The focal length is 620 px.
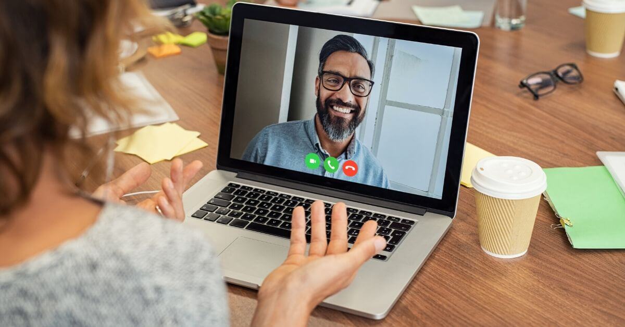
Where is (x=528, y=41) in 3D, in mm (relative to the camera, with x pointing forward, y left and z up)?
(1664, -578, 325)

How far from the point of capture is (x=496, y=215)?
858 mm

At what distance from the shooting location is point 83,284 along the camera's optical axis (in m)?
0.47

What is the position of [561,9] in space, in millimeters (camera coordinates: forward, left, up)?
(1875, -749, 463)

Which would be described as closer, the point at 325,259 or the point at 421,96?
the point at 325,259

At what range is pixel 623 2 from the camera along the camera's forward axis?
56.5 inches

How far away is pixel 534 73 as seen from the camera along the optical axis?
4.90 feet

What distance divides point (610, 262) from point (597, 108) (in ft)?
1.82

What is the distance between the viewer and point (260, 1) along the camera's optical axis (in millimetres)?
1806

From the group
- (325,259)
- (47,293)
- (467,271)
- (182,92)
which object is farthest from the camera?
(182,92)

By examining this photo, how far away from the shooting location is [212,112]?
1.34m

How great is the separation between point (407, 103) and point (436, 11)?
959mm

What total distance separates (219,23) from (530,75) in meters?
0.73

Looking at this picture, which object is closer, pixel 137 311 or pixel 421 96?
pixel 137 311

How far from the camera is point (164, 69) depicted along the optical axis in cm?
153

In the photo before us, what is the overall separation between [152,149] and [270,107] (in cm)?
29

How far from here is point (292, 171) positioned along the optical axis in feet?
3.36

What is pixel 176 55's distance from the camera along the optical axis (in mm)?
1606

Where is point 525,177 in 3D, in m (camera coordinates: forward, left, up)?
(0.84, -0.29, -0.02)

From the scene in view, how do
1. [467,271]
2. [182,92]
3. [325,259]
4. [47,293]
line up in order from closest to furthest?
[47,293]
[325,259]
[467,271]
[182,92]

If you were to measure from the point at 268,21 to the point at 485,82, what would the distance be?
0.64 meters

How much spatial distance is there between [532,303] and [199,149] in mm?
668

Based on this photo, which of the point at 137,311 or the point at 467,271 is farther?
the point at 467,271
